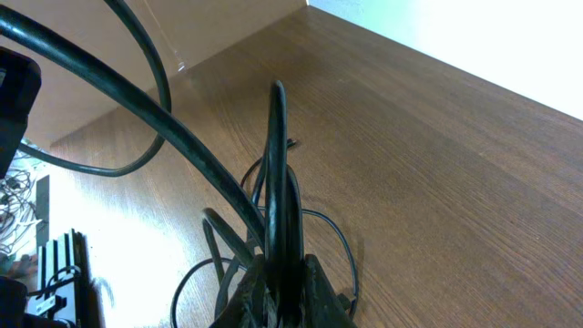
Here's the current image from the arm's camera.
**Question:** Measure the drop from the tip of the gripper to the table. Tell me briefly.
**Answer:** I'd estimate 28.9 cm.

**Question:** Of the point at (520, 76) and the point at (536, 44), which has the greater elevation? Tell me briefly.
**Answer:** The point at (536, 44) is higher.

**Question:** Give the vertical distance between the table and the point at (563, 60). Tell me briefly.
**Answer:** Its height is 7.5 cm.

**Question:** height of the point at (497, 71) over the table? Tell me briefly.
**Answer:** Its height is 2.3 cm.

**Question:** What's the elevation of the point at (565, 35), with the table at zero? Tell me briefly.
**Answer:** It's 10.8 cm up.

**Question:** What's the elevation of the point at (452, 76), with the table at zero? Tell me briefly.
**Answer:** It's 0.0 cm up.

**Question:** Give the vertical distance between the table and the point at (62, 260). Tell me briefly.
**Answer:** Its height is 2.0 cm.

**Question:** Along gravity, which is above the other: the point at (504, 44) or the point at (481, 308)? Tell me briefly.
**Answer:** The point at (504, 44) is higher.

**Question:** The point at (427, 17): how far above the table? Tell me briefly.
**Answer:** It's 7.5 cm up.

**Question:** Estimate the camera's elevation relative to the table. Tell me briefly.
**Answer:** It's 38.1 cm up.

